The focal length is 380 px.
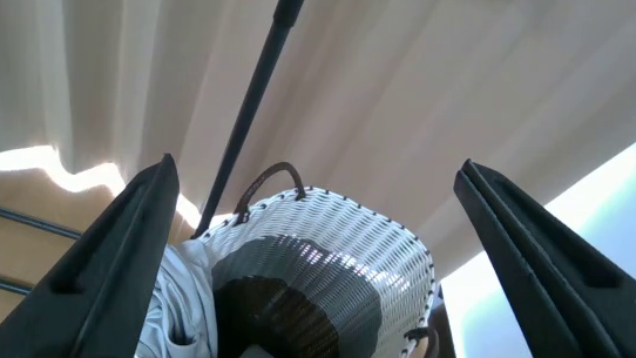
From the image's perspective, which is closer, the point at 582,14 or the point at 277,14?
the point at 277,14

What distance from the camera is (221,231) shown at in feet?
1.75

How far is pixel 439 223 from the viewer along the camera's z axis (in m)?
1.05

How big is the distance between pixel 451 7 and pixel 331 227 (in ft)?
1.47

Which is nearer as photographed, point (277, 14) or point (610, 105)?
point (277, 14)

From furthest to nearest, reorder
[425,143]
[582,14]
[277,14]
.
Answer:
[425,143] > [582,14] > [277,14]

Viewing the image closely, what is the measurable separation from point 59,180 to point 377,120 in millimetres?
810

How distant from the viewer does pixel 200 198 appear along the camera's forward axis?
1.03 metres

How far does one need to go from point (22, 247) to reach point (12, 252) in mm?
23

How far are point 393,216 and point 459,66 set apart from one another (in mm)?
434

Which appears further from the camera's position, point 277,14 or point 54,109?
point 54,109

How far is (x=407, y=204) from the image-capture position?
40.09 inches

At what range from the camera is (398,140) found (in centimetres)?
88.5

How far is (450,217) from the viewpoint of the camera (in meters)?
1.04

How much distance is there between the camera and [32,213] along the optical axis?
85.5 cm

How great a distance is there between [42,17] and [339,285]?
794 mm

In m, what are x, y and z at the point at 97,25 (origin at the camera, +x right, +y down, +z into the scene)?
(-0.424, -0.297, 0.716)

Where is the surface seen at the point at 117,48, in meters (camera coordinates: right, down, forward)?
(-0.404, -0.263, 0.753)

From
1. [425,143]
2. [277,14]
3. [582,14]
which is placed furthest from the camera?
[425,143]

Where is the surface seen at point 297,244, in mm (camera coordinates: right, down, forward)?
(-42, 135, 776)

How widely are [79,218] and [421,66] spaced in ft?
2.81

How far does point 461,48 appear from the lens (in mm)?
734

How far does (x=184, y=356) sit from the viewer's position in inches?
16.08
